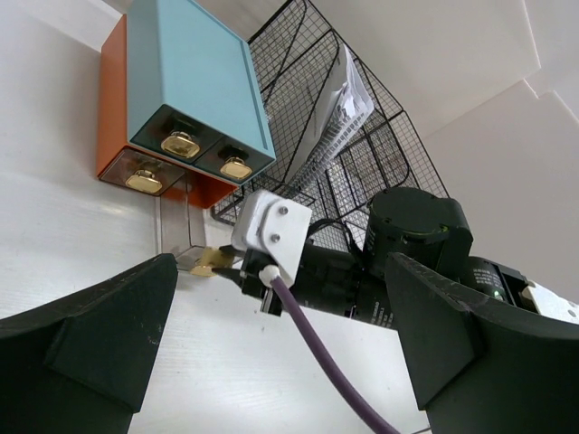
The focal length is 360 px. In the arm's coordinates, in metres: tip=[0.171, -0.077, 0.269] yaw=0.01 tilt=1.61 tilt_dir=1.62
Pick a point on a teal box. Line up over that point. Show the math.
Teal box: at (195, 112)
Where the gripper would land: (43, 393)
Error right in the picture ≈ -0.010 m, after correcting for the viewing angle (in raw pixels, the point is right of the landing spot)
Error up in the picture ≈ 0.243 m
Picture right, in the arm's axes = (cos(yaw), sin(yaw)) = (cos(0.01), sin(0.01)) = (1.000, 0.010)
Picture up, in the arm's axes = (-sin(yaw), cos(yaw)) = (-0.010, 1.000)
Move = error right × picture right + error up × picture up = -0.010 × (1.000, 0.010) + 0.243 × (-0.010, 1.000) = (-0.012, 0.243) m
New position = tip + move = (0.171, -0.077) + (-0.012, 0.243) = (0.159, 0.166) m
Distance to move = √((-0.012)² + 0.243²) = 0.243 m
Lined up before the move (within 0.02 m)? 0.243 ≥ 0.02, so no
